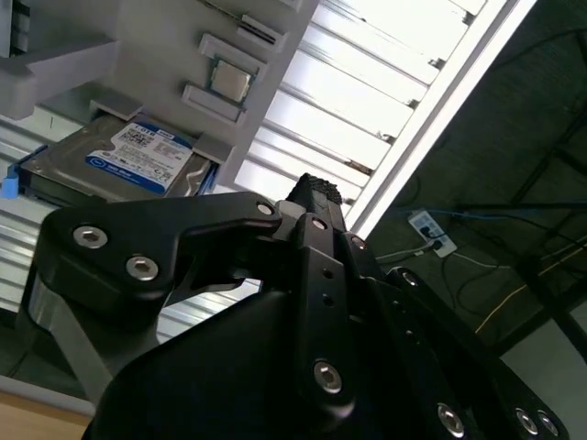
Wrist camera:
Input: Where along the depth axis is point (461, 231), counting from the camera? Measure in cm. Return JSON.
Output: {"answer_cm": 136.7}
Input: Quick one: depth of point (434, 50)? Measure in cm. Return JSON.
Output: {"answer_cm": 32.0}
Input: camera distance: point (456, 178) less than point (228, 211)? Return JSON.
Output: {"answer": false}
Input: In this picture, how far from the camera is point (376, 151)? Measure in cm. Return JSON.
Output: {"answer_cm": 37.2}
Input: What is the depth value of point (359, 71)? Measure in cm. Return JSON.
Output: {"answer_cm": 33.2}
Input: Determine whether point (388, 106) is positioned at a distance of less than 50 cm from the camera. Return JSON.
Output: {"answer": true}
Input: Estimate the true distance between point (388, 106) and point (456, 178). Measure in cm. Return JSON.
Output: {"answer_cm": 103.4}
